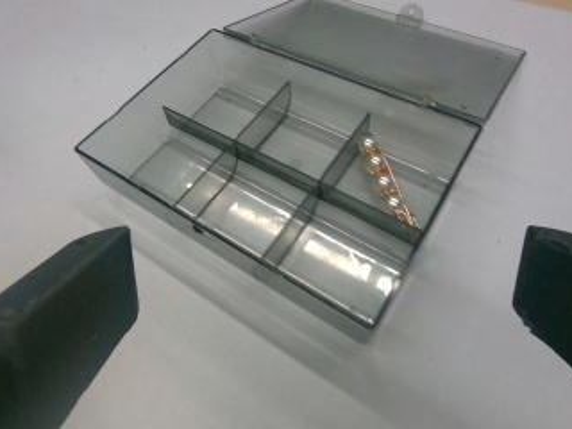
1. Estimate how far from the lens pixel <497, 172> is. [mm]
Around 232 mm.
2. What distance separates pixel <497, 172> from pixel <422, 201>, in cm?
Around 5.2 cm.
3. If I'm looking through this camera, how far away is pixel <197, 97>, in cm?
Around 27.4 cm.
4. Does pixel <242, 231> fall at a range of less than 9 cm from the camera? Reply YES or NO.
NO.
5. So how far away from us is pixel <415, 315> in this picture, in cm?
Around 19.3 cm.
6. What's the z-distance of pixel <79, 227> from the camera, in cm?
Around 23.7 cm.
